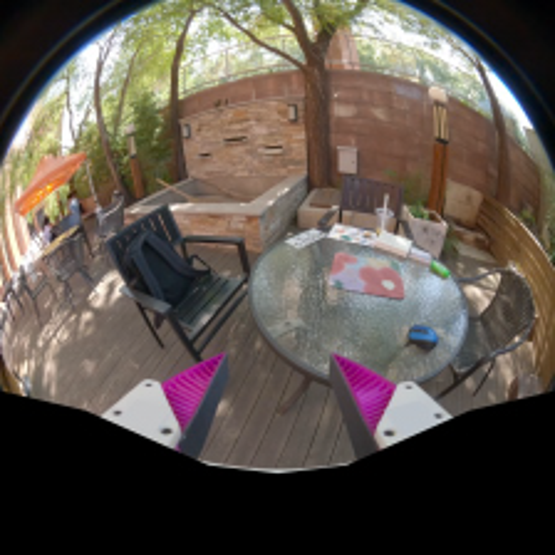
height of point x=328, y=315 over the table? 0.000 m
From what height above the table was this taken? 0.443 m
